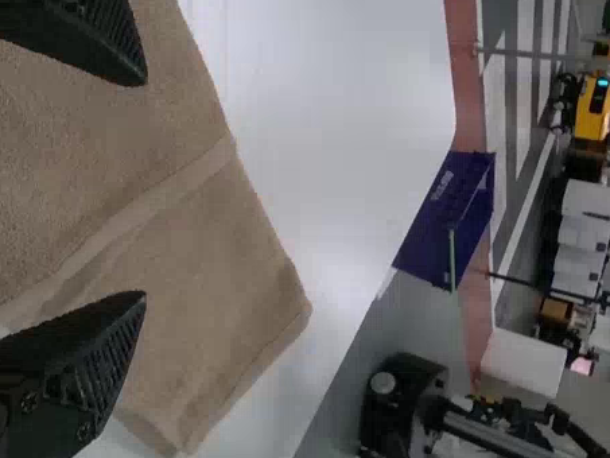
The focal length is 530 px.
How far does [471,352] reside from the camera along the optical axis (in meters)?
5.676

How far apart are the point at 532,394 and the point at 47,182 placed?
6.693 metres

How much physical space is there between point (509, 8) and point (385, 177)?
12.909 ft

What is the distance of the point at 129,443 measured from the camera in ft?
1.206

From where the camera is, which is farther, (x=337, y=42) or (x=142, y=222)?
(x=337, y=42)

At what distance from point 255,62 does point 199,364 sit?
22.4 cm

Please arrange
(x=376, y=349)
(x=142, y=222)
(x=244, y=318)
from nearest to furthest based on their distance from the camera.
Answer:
(x=142, y=222) < (x=244, y=318) < (x=376, y=349)

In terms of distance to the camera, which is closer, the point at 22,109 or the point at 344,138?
the point at 22,109

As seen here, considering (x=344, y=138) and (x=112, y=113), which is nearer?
(x=112, y=113)

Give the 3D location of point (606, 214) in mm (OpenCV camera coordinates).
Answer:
(4555, -206, 7656)

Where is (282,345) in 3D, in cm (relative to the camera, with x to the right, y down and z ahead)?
(-1.9, 10.3, 48.1)

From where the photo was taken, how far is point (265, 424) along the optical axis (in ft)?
1.698

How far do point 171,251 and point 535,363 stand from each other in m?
6.590

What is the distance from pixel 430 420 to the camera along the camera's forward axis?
10.314 feet

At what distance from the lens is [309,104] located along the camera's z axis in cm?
44.9

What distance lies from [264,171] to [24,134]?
197mm

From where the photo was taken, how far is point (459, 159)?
226.0 centimetres

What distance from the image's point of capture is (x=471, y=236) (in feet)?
7.483

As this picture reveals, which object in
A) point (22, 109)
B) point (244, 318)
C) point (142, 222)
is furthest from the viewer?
point (244, 318)

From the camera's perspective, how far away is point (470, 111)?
371.0 cm

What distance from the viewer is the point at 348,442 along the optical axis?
3.091 meters

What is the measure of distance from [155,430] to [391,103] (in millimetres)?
394

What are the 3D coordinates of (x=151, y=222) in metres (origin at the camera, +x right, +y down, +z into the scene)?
(-0.092, -0.004, 0.327)
